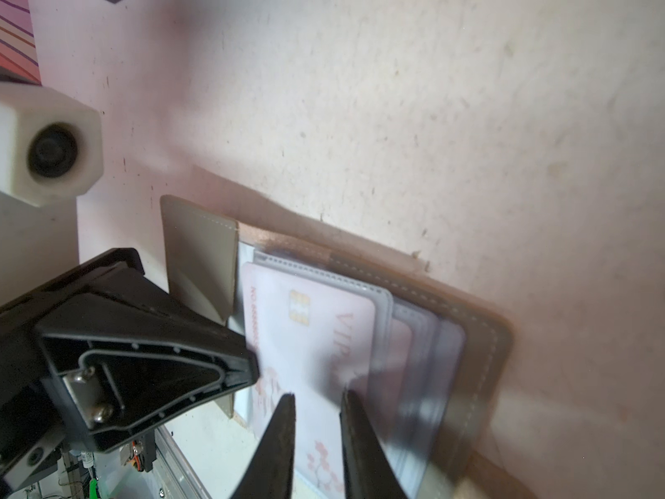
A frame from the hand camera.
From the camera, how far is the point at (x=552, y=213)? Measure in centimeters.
6.5 centimeters, roughly.
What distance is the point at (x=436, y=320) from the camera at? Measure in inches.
Roughly 3.2 inches from the viewpoint.
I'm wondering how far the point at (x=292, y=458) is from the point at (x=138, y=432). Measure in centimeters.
My estimate is 8.5 centimeters.
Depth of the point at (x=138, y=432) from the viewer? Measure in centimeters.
It's about 12.0 centimeters away.
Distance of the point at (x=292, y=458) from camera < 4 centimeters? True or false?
False
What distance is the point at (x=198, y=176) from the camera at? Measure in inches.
That's 5.8 inches.
